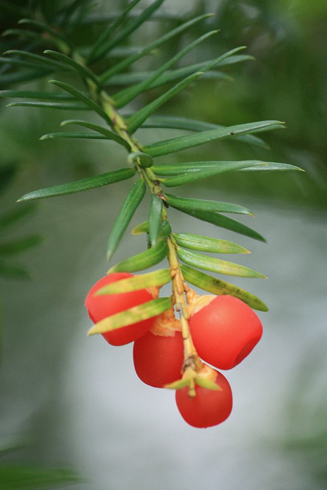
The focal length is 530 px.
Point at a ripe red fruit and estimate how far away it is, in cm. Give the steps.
Location: (160, 351)
Endpoints: (151, 385), (170, 308)
Size in the image = √((170 - 151)² + (385 - 308)²) = 79 px
True size ≈ 1.1 cm
Distance = focal length × true size / size in the image = 530 × 1.1 / 79 = 7.4 cm
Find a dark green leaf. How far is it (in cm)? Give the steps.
Location: (206, 137)
Endpoints: (143, 150), (282, 123)
Size in the image = √((282 - 143)² + (150 - 123)²) = 142 px
True size ≈ 2.4 cm
Distance = focal length × true size / size in the image = 530 × 2.4 / 142 = 9.0 cm
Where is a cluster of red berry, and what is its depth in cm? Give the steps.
Location: (166, 344)
Endpoints: (88, 293), (229, 368)
Size in the image = √((229 - 88)² + (368 - 293)²) = 160 px
True size ≈ 2.2 cm
Distance = focal length × true size / size in the image = 530 × 2.2 / 160 = 7.3 cm
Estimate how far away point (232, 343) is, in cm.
7.3
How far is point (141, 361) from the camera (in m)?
0.076
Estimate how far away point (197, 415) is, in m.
0.073
